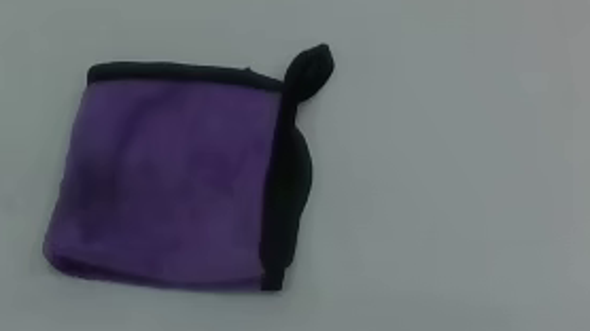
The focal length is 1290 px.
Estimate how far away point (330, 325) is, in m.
0.555
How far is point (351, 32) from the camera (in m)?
0.644
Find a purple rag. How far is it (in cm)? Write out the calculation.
Location: (187, 170)
Endpoints: (73, 137), (311, 183)
Size in pixels = √((311 − 73)² + (183 − 137)²) = 242 px
Actual size ≈ 11.4 cm
Depth = focal length × actual size / size in pixels = 1290 × 11.4 / 242 = 60.8 cm
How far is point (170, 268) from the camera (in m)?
0.569
